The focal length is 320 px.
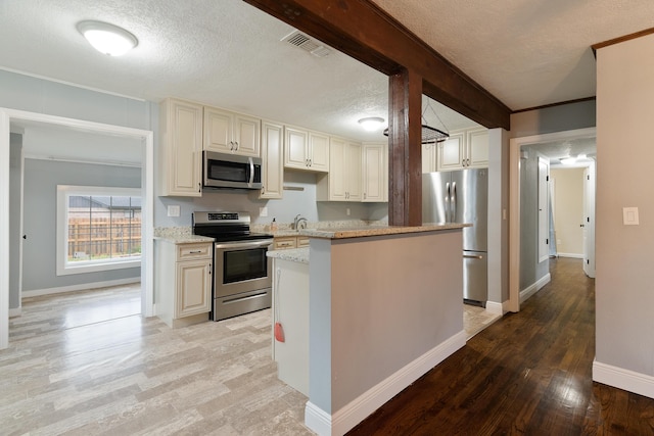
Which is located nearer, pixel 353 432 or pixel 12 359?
pixel 353 432

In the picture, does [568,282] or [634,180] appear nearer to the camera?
[634,180]

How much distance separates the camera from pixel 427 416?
1.82 m

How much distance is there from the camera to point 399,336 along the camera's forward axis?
2066 mm

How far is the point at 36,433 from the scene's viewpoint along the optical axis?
5.49 ft

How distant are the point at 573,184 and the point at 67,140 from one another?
32.9ft

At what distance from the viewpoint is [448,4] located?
179cm

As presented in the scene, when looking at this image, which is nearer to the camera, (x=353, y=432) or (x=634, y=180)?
(x=353, y=432)

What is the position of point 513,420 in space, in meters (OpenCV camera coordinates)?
(1.05, 1.14, 1.79)

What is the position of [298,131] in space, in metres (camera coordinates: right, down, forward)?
(-0.39, -1.20, 4.39)

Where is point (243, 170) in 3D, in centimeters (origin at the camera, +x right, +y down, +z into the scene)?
(-99, -57, 379)

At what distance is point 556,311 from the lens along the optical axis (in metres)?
3.74

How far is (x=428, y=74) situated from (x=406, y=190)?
894 millimetres

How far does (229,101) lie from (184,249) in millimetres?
1618

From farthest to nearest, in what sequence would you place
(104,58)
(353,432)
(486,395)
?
(104,58) → (486,395) → (353,432)

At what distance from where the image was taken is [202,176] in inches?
138

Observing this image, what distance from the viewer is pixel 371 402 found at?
72.5 inches

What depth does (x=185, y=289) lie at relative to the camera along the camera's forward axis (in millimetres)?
3195

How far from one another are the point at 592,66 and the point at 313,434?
3.25m

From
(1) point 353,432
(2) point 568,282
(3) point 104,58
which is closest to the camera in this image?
(1) point 353,432

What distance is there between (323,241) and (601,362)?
2.15 meters

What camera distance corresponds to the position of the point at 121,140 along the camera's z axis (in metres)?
4.17

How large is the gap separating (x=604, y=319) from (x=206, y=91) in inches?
147
